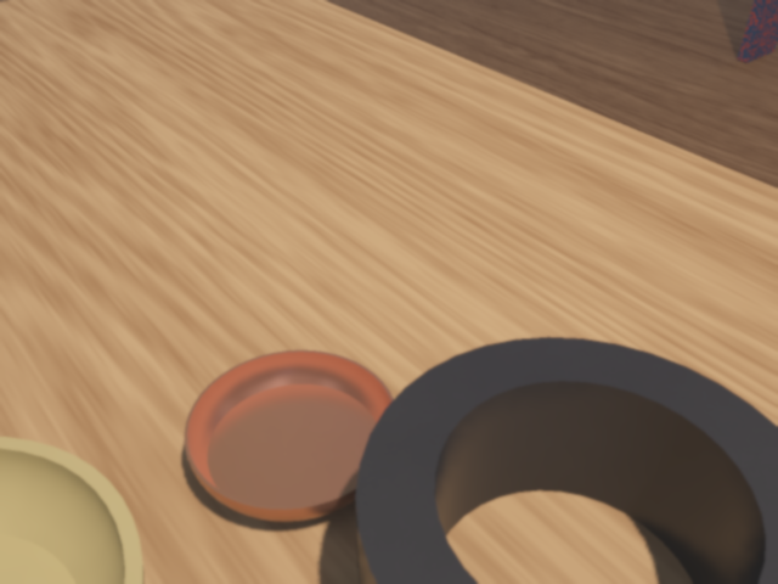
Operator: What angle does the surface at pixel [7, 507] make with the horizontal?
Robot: 43 deg
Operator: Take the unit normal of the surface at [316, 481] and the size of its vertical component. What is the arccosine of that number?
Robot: 0 deg
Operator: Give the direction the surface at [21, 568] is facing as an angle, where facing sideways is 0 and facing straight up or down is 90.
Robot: 90 deg
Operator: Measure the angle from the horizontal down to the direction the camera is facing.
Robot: 37 deg
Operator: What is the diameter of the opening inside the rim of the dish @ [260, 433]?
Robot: 0.066 metres
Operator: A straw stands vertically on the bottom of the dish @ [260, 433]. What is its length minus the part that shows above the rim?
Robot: 0.011 metres
